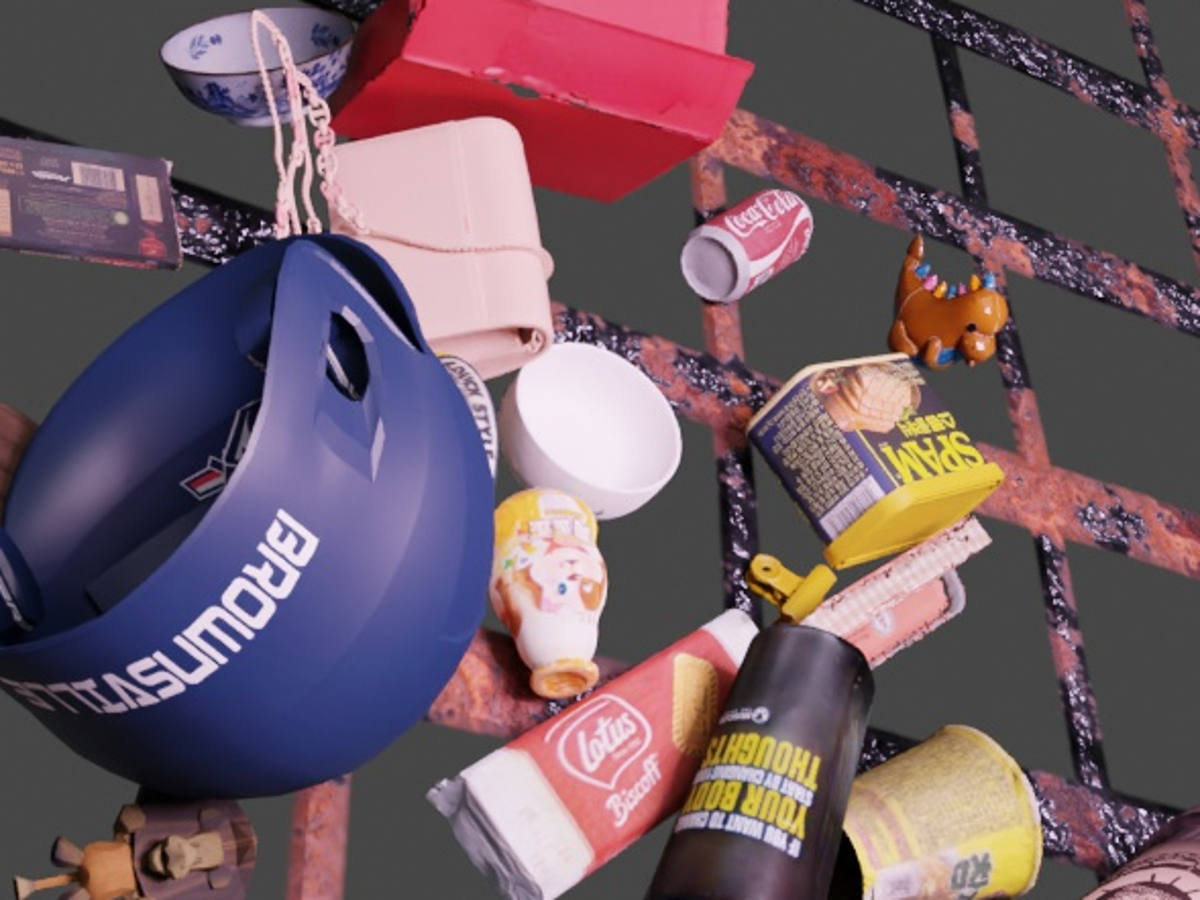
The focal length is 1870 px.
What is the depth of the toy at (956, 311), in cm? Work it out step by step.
Edge pixels: (898, 277), (1007, 324)
Physical size ~ 8.1 cm
Size in the image = sqrt((1007 - 898)**2 + (324 - 277)**2) = 119 px
Depth = focal length * physical size / size in the image = 1870 * 8.1 / 119 = 127.3 cm
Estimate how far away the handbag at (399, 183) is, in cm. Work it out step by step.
Edge pixels: (248, 42), (554, 267)
Physical size ~ 20.6 cm
Size in the image = sqrt((554 - 248)**2 + (267 - 42)**2) = 380 px
Depth = focal length * physical size / size in the image = 1870 * 20.6 / 380 = 101.4 cm
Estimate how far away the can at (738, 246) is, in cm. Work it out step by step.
Edge pixels: (686, 284), (807, 205)
Physical size ~ 9.6 cm
Size in the image = sqrt((807 - 686)**2 + (284 - 205)**2) = 145 px
Depth = focal length * physical size / size in the image = 1870 * 9.6 / 145 = 123.8 cm
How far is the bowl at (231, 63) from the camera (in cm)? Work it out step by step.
Edge pixels: (163, 67), (354, 33)
Physical size ~ 11.5 cm
Size in the image = sqrt((354 - 163)**2 + (67 - 33)**2) = 194 px
Depth = focal length * physical size / size in the image = 1870 * 11.5 / 194 = 110.9 cm
